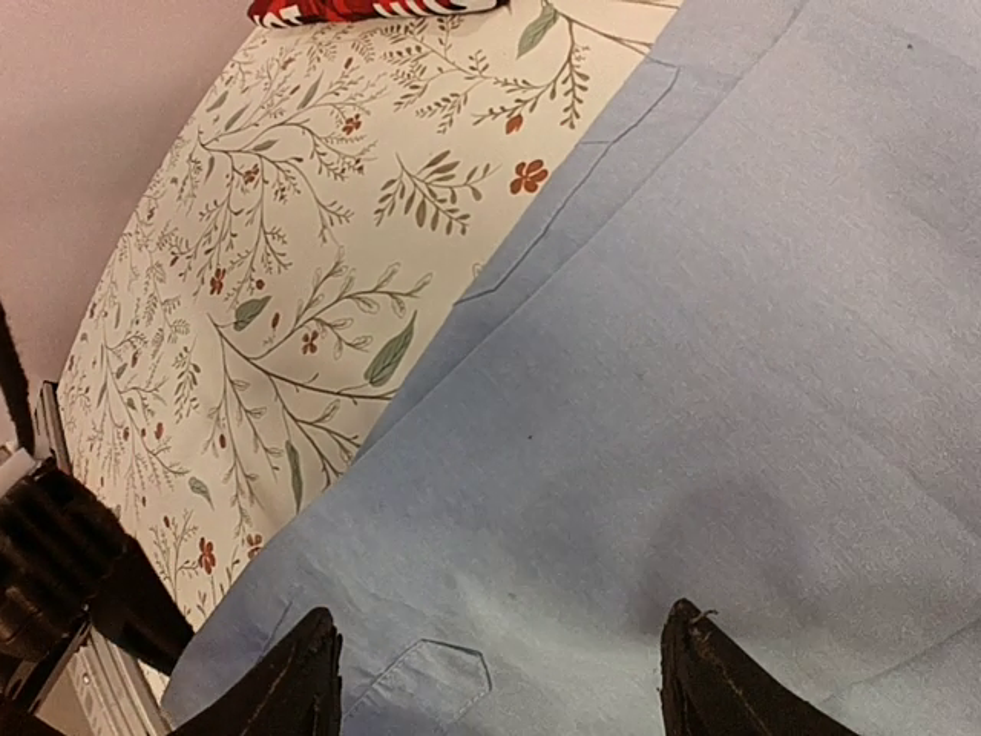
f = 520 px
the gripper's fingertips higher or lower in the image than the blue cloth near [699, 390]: Lower.
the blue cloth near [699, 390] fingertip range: 3 inches.
